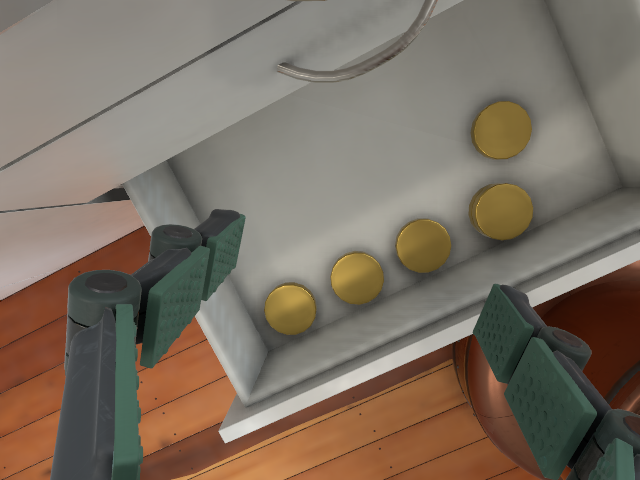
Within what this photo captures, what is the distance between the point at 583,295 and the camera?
29.69 inches

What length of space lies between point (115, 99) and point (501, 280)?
0.41m

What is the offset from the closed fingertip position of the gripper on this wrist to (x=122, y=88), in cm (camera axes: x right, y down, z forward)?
(-12.1, -9.9, 6.1)

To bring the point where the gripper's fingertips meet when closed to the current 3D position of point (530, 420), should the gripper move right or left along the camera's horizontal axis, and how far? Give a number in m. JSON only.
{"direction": "right", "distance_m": 0.046}

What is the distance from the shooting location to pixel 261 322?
0.62 meters

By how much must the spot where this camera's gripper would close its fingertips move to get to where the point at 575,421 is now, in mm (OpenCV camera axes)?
(49, 27, -59)

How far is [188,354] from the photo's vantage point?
3.435 feet

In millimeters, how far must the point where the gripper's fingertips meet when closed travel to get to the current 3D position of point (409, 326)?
325

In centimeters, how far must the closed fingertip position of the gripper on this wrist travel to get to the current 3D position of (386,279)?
44.3

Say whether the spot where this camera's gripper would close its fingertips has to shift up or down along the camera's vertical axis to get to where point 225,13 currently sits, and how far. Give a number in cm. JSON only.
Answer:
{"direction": "up", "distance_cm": 12.7}

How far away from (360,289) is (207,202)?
24.4cm

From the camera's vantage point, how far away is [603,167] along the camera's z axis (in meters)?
0.57

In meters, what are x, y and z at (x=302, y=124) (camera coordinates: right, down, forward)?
(-0.023, -0.155, 0.579)

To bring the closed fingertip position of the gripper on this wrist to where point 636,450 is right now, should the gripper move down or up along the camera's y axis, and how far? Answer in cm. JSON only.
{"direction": "down", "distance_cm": 2.9}

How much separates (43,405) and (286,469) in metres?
0.63

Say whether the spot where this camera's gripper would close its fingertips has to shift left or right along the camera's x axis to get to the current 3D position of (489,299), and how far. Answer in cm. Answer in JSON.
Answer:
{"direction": "right", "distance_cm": 5.3}

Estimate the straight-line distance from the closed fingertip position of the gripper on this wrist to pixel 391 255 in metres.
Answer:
0.44

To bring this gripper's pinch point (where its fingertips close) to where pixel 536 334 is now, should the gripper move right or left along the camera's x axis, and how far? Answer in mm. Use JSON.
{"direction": "right", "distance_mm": 57}

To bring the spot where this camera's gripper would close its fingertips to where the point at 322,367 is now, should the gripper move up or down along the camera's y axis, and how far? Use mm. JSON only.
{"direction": "down", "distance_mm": 124}

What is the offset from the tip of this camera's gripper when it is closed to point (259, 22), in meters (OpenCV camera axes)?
(-0.049, -0.139, 0.069)
